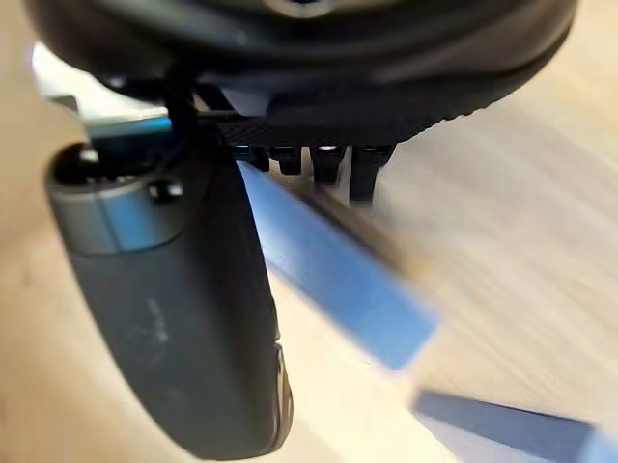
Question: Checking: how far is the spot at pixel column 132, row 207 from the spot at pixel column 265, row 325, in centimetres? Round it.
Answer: 4

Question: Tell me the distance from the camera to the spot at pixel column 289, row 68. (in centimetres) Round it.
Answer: 5

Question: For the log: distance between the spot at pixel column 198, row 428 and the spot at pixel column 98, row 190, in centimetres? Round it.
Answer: 6

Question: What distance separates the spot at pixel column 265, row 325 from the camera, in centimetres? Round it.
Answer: 8

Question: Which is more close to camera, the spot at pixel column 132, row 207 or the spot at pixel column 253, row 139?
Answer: spot at pixel column 132, row 207

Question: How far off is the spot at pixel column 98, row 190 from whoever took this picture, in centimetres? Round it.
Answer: 4

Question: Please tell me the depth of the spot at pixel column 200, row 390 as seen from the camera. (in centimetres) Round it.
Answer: 6

